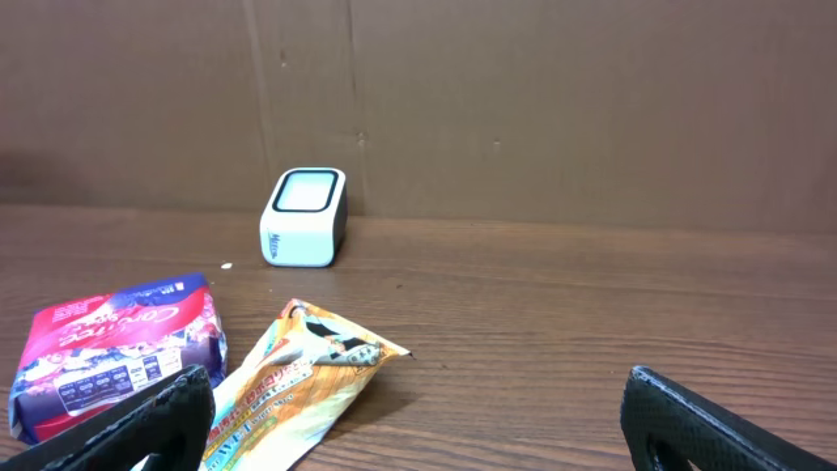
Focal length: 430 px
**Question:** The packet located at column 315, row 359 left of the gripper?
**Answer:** Yep

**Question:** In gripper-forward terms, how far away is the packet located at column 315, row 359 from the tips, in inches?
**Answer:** Approx. 6.0 inches

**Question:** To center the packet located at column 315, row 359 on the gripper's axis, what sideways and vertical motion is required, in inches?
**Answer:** 2.7 inches to the left, 4.9 inches down

